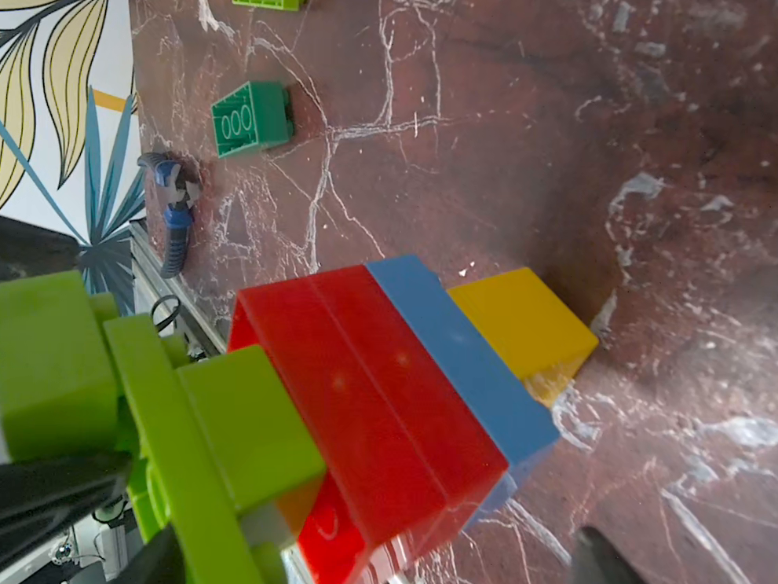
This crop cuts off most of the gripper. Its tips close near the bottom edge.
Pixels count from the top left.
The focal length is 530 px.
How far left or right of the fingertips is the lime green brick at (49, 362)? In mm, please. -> 64 left
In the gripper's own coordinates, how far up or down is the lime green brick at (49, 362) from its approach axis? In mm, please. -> 23 up
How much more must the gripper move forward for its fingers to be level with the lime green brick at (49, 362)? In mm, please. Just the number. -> 21
